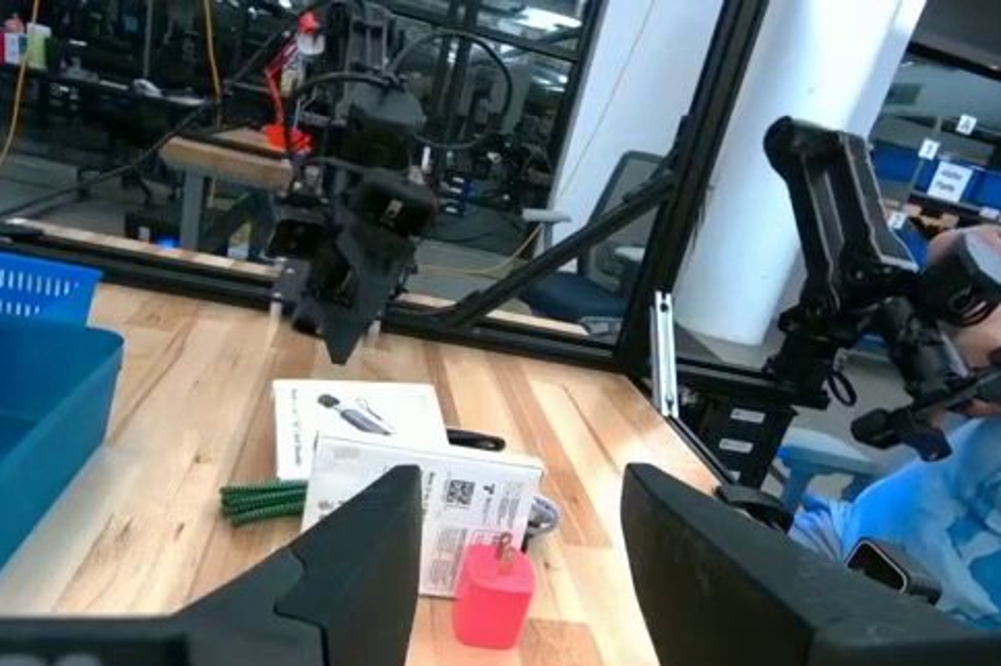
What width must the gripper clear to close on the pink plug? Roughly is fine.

Roughly 35 mm.

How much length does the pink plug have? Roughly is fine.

Roughly 54 mm.

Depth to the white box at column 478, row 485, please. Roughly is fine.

Roughly 331 mm.

